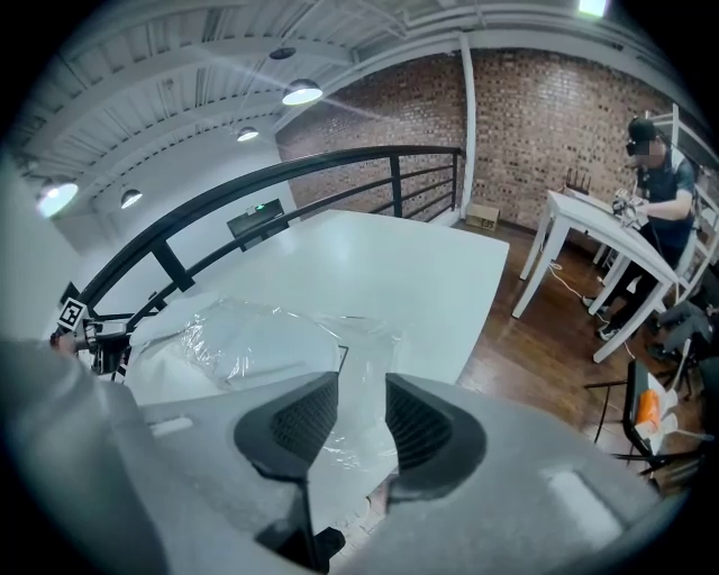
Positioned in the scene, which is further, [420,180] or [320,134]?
[320,134]

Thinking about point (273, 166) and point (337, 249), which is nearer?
point (337, 249)

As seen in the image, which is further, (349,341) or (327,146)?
(327,146)

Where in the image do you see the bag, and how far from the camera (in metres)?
(258, 337), 0.207 metres

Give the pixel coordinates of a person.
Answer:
(657, 191)

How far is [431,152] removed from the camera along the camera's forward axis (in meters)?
1.28

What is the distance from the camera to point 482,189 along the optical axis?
69.76 inches

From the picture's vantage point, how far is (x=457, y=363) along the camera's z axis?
0.14 meters

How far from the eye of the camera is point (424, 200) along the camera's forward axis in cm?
251.4

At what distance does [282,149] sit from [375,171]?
11.608 ft

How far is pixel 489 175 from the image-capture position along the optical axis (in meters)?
1.61

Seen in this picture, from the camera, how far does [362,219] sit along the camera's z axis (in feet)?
1.54

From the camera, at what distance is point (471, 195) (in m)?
1.92

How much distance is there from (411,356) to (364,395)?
0.06 metres

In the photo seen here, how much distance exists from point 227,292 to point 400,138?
120.74 inches

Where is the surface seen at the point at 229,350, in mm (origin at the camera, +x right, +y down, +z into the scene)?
(-186, 87, 194)

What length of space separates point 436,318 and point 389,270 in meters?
0.12

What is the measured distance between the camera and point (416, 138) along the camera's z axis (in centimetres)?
194.7

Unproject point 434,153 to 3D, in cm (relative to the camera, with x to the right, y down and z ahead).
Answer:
(70.0, -132.7, 132.4)
